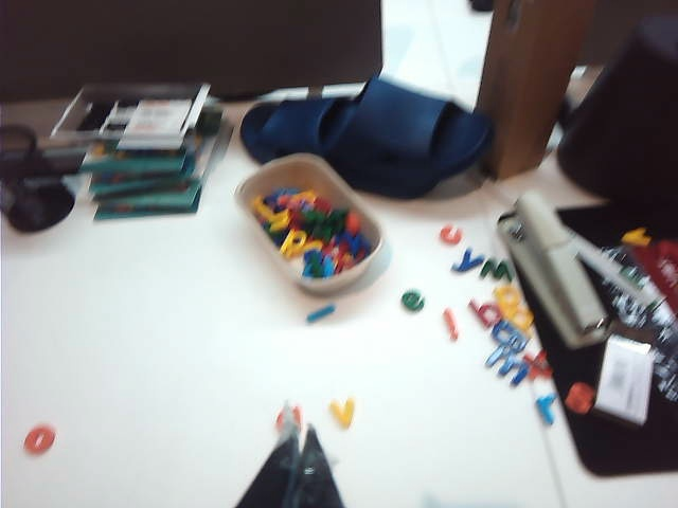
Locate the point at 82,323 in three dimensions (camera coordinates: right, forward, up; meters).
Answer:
(-0.276, 0.508, -0.074)

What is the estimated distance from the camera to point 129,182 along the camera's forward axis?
597mm

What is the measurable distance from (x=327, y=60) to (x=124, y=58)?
0.274 meters

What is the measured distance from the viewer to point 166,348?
1.578ft

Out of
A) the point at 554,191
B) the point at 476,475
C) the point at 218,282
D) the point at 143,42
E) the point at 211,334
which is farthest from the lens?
the point at 143,42

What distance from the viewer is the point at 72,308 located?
0.520 m

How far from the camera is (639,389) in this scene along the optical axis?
40.3cm

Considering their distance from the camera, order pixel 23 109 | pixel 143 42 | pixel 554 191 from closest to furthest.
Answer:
pixel 554 191
pixel 143 42
pixel 23 109

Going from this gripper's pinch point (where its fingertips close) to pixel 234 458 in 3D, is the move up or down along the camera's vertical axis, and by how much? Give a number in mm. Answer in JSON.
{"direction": "down", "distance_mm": 138}

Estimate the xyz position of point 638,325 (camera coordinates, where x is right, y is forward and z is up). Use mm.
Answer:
(270, 446, -67)

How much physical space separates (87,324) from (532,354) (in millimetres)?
447

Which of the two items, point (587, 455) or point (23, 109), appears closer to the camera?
point (587, 455)

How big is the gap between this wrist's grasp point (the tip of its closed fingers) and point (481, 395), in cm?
36.8

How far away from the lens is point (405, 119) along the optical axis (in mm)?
524

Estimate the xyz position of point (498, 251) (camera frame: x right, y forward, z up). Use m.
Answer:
(0.167, 0.524, 0.001)

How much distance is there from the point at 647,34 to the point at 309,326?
0.428m

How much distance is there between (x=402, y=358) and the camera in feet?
1.495

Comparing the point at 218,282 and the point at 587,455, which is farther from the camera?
the point at 218,282

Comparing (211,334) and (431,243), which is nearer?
(211,334)

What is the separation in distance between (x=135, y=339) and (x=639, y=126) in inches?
21.79

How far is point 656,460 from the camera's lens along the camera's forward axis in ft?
1.248

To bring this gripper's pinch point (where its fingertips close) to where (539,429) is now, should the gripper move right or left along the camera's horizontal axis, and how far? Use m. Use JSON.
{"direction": "right", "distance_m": 0.172}

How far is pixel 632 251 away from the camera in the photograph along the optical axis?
500 mm

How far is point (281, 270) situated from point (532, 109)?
0.320m

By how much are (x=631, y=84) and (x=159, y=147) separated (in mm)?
531

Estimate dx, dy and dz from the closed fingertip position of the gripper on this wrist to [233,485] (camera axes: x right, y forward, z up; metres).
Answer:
(-0.083, 0.302, -0.154)

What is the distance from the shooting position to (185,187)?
0.602m
